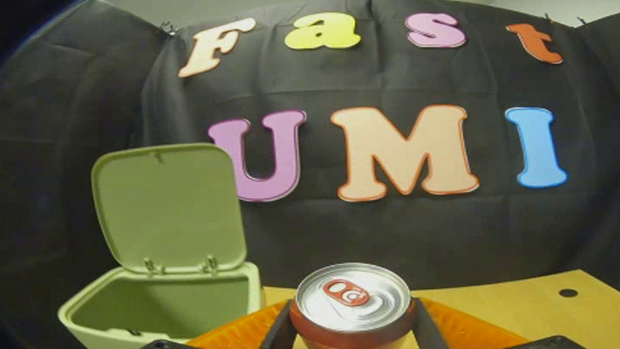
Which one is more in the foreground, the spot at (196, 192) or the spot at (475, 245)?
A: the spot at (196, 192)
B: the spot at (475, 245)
A
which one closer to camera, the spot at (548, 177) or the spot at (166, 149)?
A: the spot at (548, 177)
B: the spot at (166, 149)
B
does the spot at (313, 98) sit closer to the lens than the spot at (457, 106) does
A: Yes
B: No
B
